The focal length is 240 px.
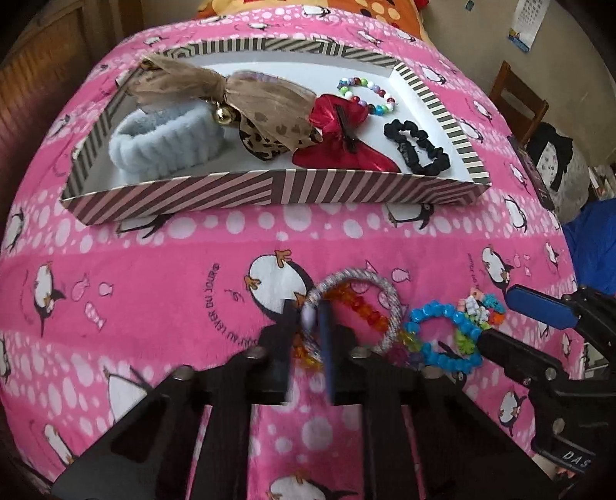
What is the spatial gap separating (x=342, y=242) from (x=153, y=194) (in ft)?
0.388

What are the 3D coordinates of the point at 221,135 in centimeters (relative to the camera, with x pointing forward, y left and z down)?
(13.9, 5.6, -7.8)

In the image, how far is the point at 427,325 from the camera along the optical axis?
0.138m

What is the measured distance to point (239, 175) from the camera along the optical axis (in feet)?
0.370

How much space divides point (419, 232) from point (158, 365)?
0.640ft

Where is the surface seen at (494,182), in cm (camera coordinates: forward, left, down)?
(22.0, -24.0, -8.8)

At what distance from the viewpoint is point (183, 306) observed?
0.392 feet

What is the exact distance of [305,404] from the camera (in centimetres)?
11.1

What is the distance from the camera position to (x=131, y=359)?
0.101 meters

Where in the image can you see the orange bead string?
(360,308)

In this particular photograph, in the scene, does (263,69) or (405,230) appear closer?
(405,230)

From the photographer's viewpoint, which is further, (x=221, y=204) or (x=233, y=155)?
(x=233, y=155)

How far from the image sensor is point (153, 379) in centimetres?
10.0

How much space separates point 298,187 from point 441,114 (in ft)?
0.652

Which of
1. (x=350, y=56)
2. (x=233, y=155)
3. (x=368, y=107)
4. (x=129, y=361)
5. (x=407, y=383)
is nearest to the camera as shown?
(x=407, y=383)

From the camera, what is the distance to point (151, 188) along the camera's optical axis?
0.348ft

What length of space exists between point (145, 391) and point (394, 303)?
0.159m

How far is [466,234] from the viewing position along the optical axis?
17.5 cm
